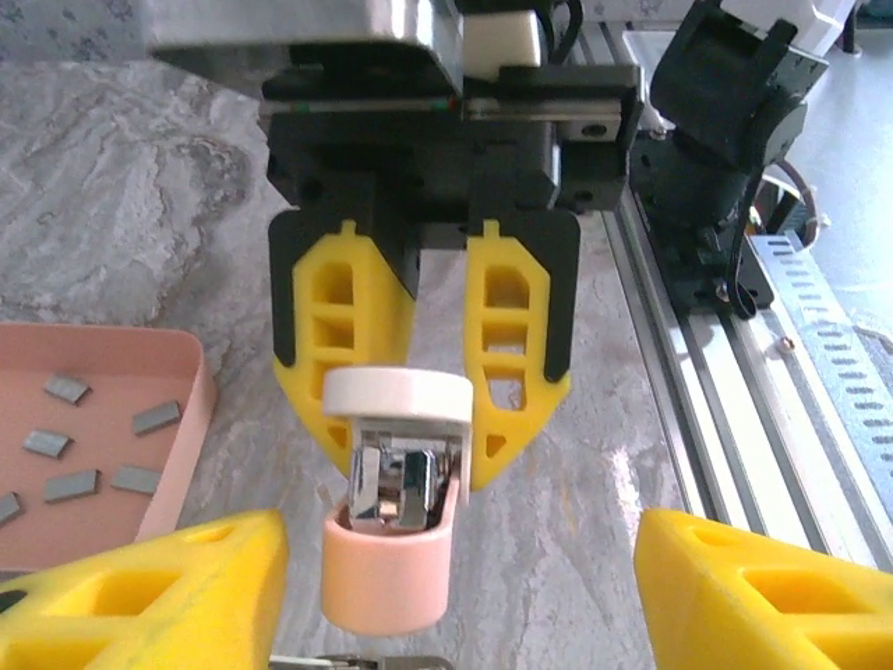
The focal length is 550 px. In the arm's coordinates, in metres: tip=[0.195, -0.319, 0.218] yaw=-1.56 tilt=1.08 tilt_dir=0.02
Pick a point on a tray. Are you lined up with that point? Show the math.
Tray: pixel (137, 369)
Going straight down, the gripper lands at: (461, 541)
Gap right in the picture ≈ -0.203 m
Gap up in the picture ≈ 0.153 m
Picture right, in the arm's axes = (cos(yaw), sin(yaw)) = (cos(-1.56), sin(-1.56)) = (0.011, -1.000)
Picture up, in the arm's axes = (-sin(yaw), cos(yaw)) = (1.000, 0.011)
Move = gap right × picture right + gap up × picture up = -0.203 × (0.011, -1.000) + 0.153 × (1.000, 0.011) = (0.151, 0.205) m
New position = tip + move = (0.195, -0.319) + (0.151, 0.205) = (0.346, -0.114) m
Length of the move = √(0.151² + 0.205²) = 0.255 m
Lined up (within 0.02 m)? 0.255 ≥ 0.02, so no
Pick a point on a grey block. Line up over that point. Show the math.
Grey block: pixel (78, 485)
Going straight down, the gripper lands at: (461, 541)
Gap right in the picture ≈ -0.212 m
Gap up in the picture ≈ 0.081 m
Picture right, in the arm's axes = (cos(yaw), sin(yaw)) = (cos(-1.56), sin(-1.56)) = (0.011, -1.000)
Picture up, in the arm's axes = (-sin(yaw), cos(yaw)) = (1.000, 0.011)
Move = gap right × picture right + gap up × picture up = -0.212 × (0.011, -1.000) + 0.081 × (1.000, 0.011) = (0.079, 0.213) m
New position = tip + move = (0.195, -0.319) + (0.079, 0.213) = (0.274, -0.106) m
Length of the move = √(0.079² + 0.213²) = 0.227 m
Lined up already (within 0.02 m)? 0.227 ≥ 0.02, so no
